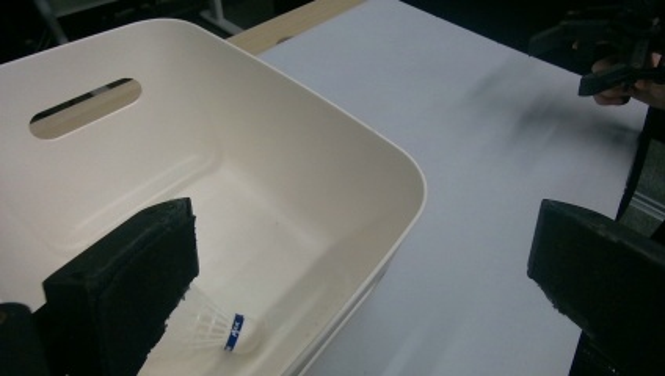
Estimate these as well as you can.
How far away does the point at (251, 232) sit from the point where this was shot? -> 319 millimetres
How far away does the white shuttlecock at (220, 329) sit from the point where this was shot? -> 264 millimetres
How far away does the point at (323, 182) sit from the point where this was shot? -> 270 millimetres
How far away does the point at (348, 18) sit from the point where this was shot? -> 617 millimetres
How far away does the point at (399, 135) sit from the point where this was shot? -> 436 millimetres
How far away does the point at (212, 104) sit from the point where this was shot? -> 315 millimetres
